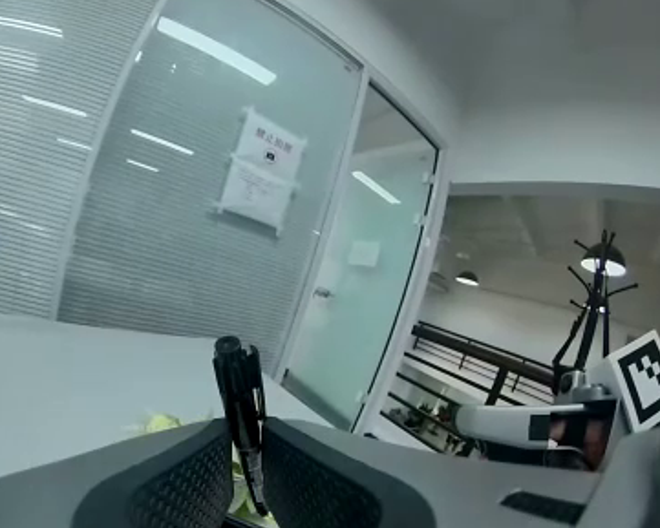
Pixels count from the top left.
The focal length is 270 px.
the black marker seen at (238, 395) to the spot at (260, 329) dist	1.26 meters
depth at the spot at (278, 353)	1.37 meters
the black marker seen at (238, 395) camera depth	0.09 meters
farther of the spot at (234, 172) and the spot at (366, 194)	the spot at (366, 194)
estimated depth of the spot at (260, 329)	1.28 meters
estimated depth of the spot at (487, 340)	5.05 meters
